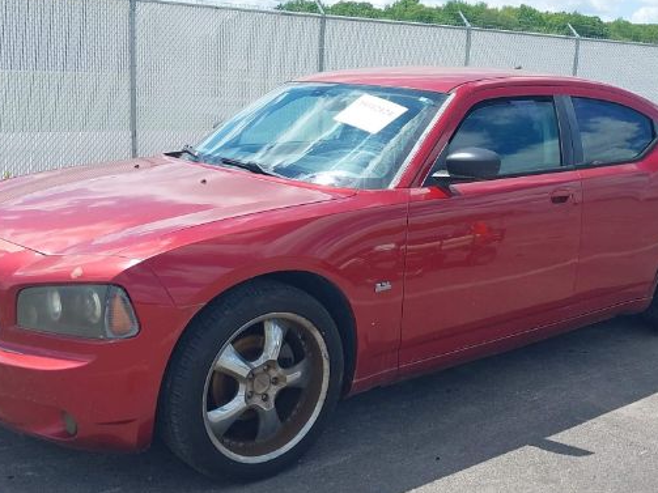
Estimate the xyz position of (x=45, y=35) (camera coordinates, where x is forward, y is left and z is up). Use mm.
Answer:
(11470, 3500, 2597)

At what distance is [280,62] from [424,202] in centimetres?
964

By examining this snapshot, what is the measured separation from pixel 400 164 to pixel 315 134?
0.56m

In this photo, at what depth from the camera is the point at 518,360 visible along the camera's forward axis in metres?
5.18

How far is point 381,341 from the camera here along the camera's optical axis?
12.9 ft

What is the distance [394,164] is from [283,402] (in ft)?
3.74

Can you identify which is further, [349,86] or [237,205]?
[349,86]

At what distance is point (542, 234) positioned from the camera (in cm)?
454

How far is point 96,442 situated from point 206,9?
32.6ft

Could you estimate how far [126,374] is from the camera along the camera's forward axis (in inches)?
125

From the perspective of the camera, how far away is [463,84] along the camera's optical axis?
4462 mm

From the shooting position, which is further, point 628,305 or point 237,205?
point 628,305

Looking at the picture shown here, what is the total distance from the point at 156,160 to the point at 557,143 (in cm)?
207

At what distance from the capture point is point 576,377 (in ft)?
16.2

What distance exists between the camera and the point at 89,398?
3171mm

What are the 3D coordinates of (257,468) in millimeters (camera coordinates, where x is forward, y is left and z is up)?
(3574, 277, -855)

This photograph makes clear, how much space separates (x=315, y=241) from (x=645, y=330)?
307cm

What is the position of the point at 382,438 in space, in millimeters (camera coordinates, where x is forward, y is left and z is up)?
(4056, -234, -839)

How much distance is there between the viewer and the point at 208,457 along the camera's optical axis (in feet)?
11.2

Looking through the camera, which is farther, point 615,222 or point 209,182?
point 615,222

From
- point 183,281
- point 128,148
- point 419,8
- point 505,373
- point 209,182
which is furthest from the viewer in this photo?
point 419,8

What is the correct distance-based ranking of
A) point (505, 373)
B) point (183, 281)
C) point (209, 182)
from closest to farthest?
point (183, 281) → point (209, 182) → point (505, 373)

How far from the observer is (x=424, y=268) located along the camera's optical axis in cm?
401
